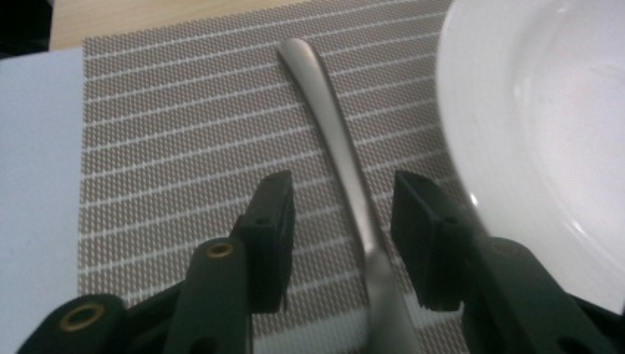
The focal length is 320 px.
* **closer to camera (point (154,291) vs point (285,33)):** point (154,291)
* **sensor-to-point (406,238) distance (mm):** 86
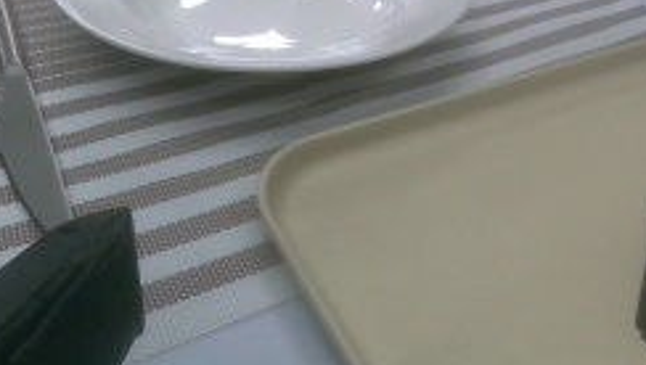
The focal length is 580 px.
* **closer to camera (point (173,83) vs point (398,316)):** point (398,316)
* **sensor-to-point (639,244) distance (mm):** 209
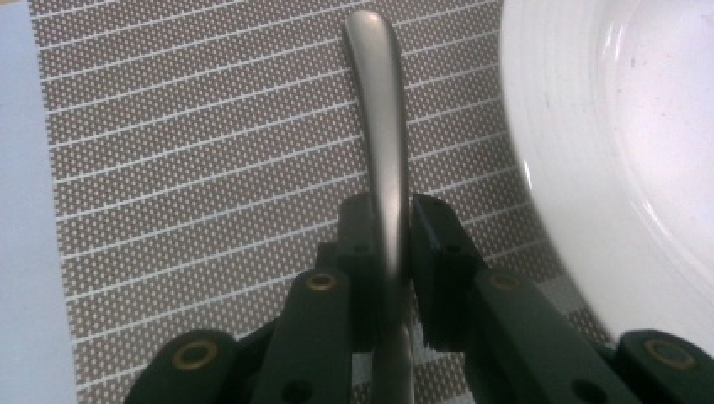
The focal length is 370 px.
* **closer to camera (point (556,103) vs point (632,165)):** point (556,103)
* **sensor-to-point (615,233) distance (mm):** 88
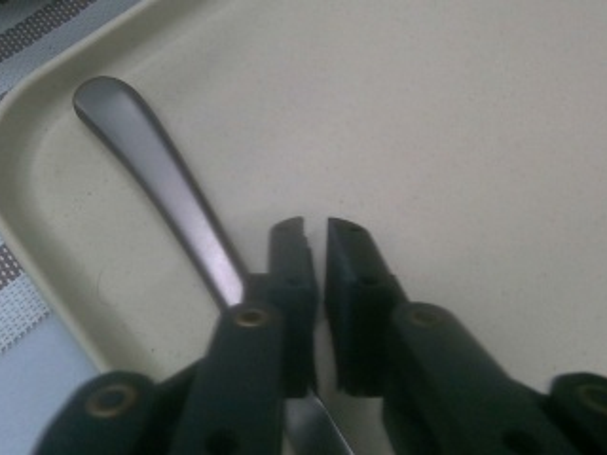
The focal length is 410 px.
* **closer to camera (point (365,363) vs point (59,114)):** point (365,363)
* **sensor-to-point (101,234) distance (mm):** 114
